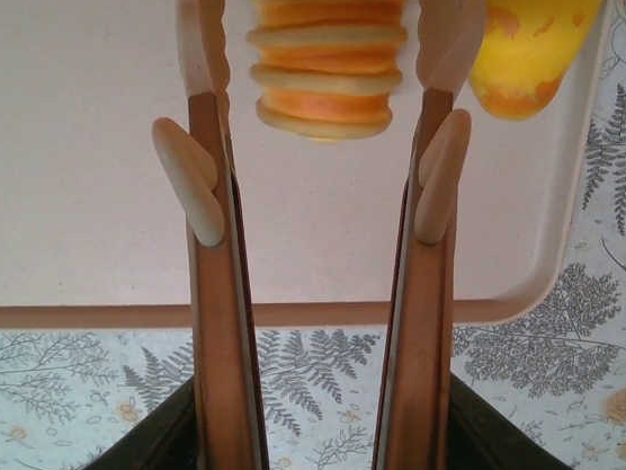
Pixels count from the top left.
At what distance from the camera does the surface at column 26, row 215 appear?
about 22.7 cm
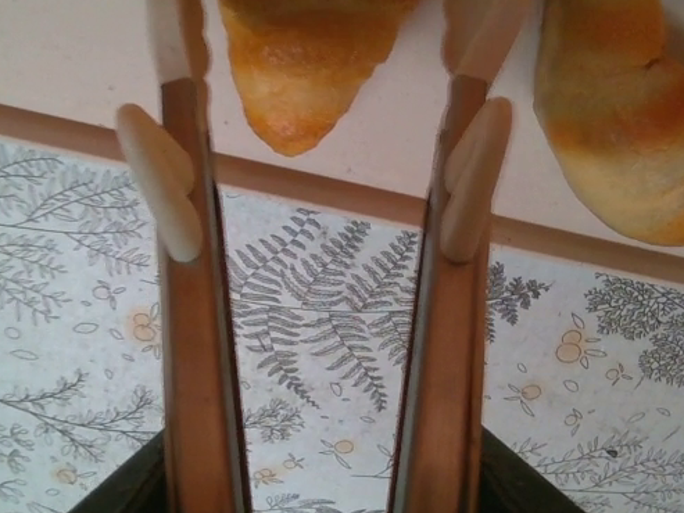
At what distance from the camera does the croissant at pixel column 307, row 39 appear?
about 13.5 cm
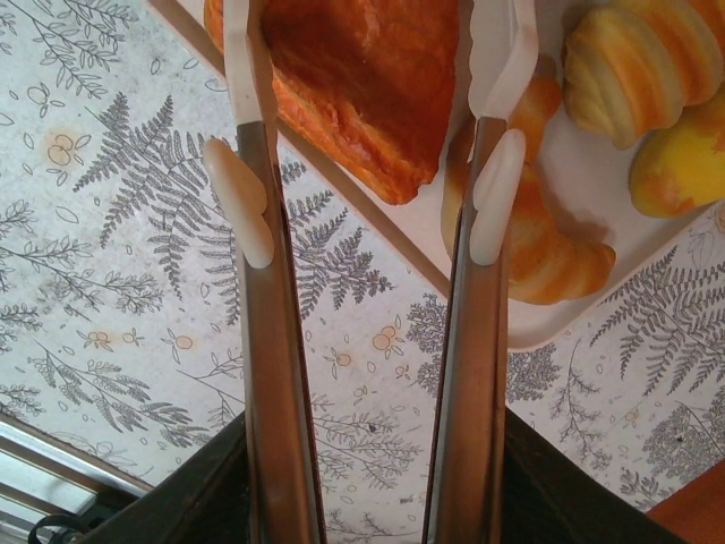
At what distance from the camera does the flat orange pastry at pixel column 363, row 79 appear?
about 14.6 cm
